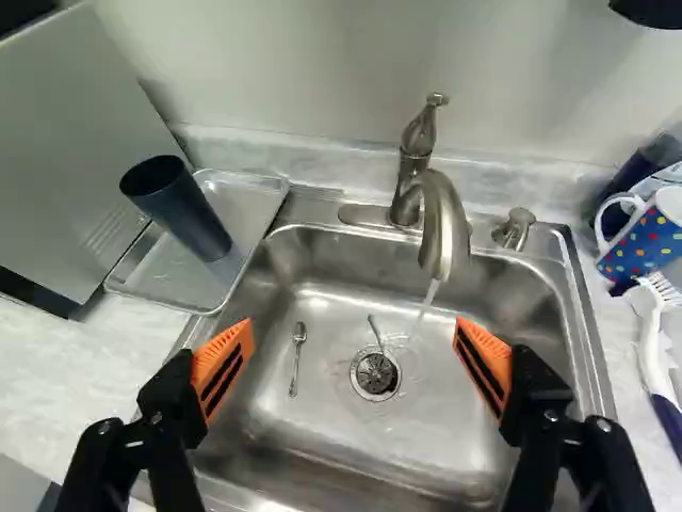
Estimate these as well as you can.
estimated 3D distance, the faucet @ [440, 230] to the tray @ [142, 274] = 513 millimeters.
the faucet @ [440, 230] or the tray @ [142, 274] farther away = The tray.
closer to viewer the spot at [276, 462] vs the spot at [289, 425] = The spot at [276, 462].
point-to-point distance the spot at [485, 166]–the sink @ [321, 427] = 579 millimeters.
